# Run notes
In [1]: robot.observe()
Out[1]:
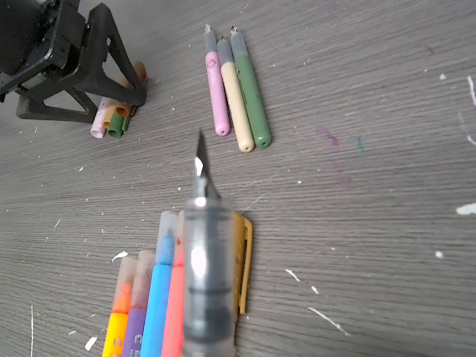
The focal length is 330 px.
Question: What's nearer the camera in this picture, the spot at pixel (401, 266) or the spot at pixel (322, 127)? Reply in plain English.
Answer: It's the spot at pixel (401, 266).

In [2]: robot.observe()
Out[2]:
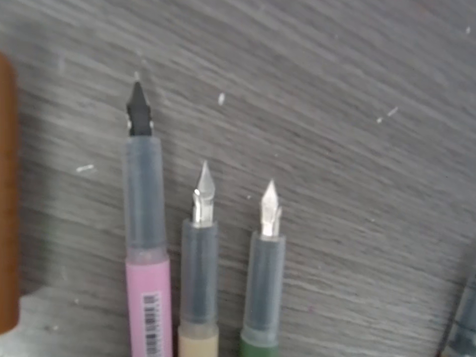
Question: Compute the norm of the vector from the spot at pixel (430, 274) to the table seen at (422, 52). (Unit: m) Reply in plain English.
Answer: Just about 0.075 m.

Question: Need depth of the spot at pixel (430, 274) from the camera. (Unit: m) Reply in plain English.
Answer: Approximately 0.131 m.

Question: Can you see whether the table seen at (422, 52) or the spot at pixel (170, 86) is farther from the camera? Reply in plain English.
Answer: The table seen at (422, 52) is deeper.

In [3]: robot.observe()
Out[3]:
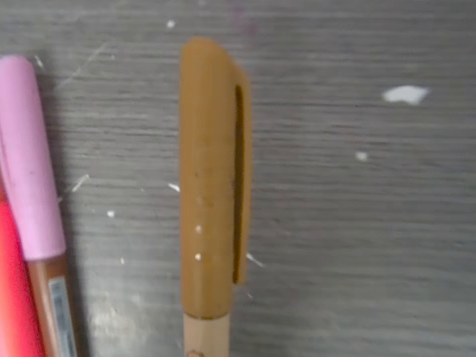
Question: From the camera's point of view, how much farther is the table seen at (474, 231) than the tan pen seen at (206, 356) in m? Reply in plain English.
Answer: Close to 0.044 m.

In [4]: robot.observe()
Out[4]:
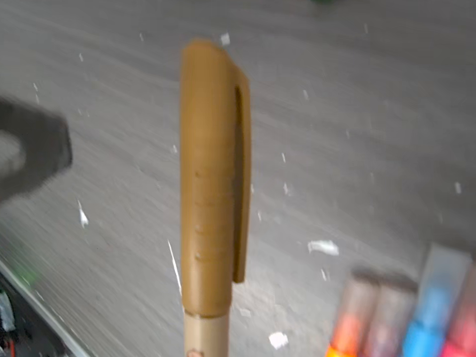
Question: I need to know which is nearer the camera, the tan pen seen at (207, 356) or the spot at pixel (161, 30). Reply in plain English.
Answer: That would be the tan pen seen at (207, 356).

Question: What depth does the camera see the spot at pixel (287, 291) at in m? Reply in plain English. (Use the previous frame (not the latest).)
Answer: Depth: 0.117 m.

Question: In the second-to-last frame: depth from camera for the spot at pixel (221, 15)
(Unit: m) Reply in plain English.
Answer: That's 0.114 m.

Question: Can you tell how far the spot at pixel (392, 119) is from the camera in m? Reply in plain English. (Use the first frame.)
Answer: Somewhere near 0.183 m.

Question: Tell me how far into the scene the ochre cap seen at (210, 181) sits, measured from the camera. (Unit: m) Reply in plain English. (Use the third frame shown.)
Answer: Roughly 0.074 m from the viewpoint.

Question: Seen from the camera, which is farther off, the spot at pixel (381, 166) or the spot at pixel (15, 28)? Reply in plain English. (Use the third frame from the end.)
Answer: The spot at pixel (381, 166), by depth.

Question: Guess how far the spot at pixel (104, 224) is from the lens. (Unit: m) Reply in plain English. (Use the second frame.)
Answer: Close to 0.089 m.

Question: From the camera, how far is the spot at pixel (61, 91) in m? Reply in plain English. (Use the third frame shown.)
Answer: The camera is 0.111 m from the spot at pixel (61, 91).

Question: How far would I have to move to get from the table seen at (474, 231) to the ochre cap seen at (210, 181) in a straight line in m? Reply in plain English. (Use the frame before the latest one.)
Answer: It's about 0.099 m.

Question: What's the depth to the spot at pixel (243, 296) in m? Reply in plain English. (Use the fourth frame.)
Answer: Around 0.208 m.

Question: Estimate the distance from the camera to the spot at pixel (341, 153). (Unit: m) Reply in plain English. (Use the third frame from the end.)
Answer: Roughly 0.116 m.

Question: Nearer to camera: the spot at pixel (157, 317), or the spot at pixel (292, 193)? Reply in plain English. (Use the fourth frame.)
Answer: The spot at pixel (292, 193), by the look of it.

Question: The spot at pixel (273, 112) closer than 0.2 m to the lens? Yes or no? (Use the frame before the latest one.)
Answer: yes

